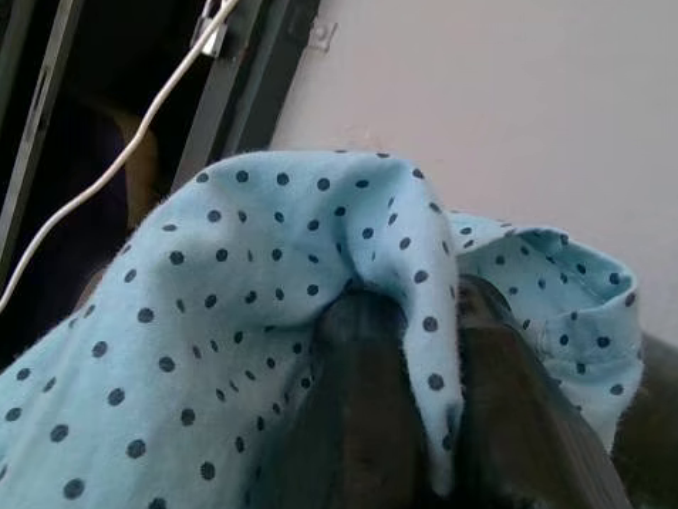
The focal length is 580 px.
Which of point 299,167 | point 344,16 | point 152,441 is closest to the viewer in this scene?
point 152,441

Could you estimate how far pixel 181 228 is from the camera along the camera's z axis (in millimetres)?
84

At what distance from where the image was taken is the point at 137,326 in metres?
0.071

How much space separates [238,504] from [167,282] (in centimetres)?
2.9

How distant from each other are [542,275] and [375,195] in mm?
36

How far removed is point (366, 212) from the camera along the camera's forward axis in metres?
0.090

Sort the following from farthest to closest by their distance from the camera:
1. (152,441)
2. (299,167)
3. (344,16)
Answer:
(344,16) → (299,167) → (152,441)

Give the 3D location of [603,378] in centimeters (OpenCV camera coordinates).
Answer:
(4.6, 2.2, 9.5)

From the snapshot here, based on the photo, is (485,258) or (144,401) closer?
(144,401)

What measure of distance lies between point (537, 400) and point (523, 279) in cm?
4.6

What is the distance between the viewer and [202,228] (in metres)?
0.084

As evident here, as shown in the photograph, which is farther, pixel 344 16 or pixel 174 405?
pixel 344 16

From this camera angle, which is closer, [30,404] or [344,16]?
[30,404]

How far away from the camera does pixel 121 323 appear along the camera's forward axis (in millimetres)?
71

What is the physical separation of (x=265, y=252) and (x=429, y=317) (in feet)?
0.103

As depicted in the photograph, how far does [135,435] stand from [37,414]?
1.3cm

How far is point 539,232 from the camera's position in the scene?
10.3cm

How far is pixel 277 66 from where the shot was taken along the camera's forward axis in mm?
735

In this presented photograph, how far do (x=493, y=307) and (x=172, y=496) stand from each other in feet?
0.151

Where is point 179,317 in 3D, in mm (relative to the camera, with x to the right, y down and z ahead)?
(-20, 8, 74)

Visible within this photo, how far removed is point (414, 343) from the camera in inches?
2.61

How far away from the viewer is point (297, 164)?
0.093m

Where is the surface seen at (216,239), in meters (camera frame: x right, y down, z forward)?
(-0.017, -0.002, 0.083)
